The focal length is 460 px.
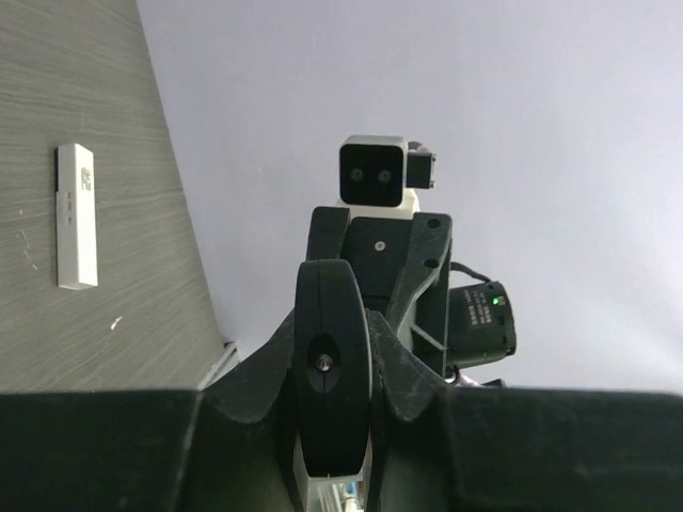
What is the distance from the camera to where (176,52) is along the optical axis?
0.774m

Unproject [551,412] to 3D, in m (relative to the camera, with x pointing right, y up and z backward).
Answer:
(0.015, -0.011, -0.033)

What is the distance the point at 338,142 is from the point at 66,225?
457mm

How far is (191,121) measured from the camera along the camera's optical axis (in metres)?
0.791

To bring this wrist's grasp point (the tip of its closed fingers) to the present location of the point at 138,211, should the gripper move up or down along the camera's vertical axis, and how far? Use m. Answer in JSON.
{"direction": "up", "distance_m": 0.080}

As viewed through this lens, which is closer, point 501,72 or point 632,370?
point 501,72

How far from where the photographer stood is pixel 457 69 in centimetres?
76.0

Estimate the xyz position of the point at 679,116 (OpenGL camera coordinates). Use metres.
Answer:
(0.562, 0.232, -0.758)

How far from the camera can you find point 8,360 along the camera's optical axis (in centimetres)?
38.1

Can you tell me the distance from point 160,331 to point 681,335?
2.921ft

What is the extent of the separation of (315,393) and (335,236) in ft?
0.594

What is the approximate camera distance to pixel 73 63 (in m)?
0.549

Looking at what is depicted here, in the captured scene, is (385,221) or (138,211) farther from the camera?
(138,211)

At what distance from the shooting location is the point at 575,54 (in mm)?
746

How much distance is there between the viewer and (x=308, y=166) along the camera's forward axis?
2.627ft

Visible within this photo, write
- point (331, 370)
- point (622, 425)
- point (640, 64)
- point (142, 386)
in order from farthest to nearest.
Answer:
point (640, 64) > point (142, 386) > point (331, 370) > point (622, 425)

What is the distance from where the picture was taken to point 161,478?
0.032 metres

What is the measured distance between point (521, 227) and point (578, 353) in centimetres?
26.4

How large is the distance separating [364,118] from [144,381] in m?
0.526

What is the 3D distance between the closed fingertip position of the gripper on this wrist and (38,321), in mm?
391

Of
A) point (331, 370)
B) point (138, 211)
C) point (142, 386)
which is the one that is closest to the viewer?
point (331, 370)

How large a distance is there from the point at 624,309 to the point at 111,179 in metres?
0.861

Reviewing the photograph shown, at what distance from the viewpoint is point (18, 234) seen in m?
0.418

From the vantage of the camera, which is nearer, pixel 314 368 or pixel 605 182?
pixel 314 368

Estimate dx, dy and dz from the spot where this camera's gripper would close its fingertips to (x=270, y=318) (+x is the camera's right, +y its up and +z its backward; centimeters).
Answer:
(-12.9, -9.7, -70.8)

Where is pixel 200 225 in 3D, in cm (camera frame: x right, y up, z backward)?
(-25.2, 5.4, -82.1)

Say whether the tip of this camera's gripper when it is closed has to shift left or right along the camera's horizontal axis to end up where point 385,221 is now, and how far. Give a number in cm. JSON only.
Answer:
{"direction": "right", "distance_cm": 3.0}
